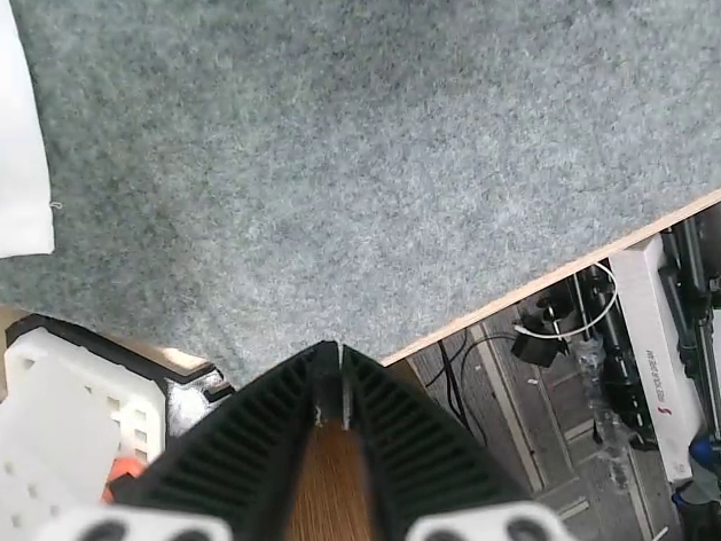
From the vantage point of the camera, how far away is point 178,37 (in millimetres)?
178

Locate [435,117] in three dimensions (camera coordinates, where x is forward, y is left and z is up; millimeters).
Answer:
(205, -30, 61)

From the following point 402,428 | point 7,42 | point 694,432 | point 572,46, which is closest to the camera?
point 402,428

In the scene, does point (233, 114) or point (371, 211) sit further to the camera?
point (371, 211)

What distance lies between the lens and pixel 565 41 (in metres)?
0.205

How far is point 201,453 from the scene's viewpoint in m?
0.091

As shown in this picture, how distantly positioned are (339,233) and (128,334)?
0.091 metres

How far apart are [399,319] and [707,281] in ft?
3.578

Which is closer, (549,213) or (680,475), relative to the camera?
(549,213)

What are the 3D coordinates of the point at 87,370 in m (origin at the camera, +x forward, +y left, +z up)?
(0.195, 0.102, -0.037)

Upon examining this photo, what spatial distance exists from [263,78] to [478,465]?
0.153 metres

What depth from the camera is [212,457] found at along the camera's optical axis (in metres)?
0.091

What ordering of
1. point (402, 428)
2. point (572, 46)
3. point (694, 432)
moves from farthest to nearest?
point (694, 432), point (572, 46), point (402, 428)

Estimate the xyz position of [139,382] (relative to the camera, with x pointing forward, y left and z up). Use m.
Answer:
(0.207, 0.087, -0.044)

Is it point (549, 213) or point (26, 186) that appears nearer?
point (26, 186)

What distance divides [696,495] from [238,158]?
1.509 m

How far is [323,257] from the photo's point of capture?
212 mm

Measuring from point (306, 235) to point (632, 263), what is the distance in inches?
43.91

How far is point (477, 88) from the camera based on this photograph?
20.5 cm

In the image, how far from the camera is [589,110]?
0.709ft

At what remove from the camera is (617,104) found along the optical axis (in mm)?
218

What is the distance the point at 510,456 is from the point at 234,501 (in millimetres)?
1426

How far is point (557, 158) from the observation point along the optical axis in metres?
0.220
